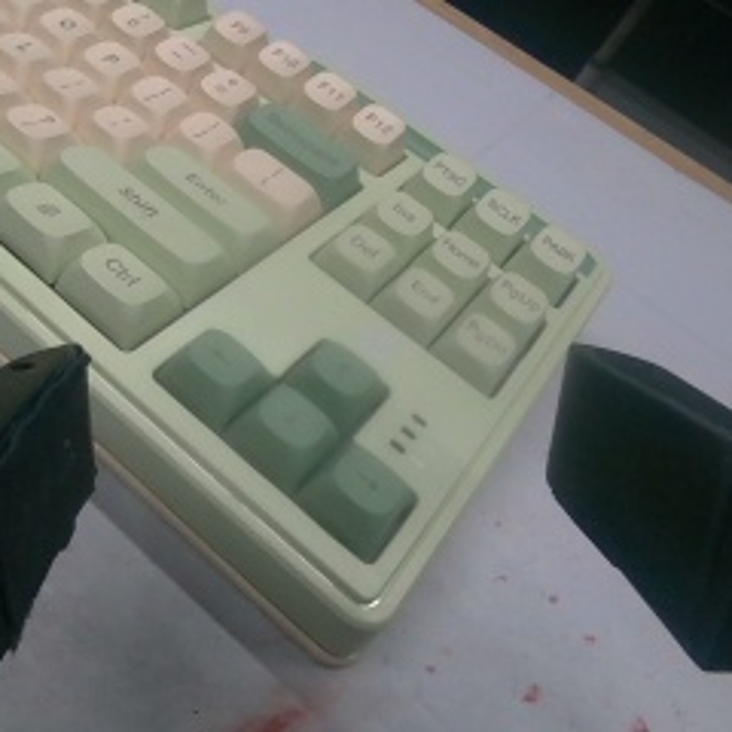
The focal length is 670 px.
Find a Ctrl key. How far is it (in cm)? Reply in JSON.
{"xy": [111, 288], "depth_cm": 14.0}
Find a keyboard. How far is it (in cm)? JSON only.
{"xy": [144, 187], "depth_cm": 16.1}
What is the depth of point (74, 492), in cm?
9.2
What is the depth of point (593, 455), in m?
0.091
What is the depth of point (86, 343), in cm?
13.9
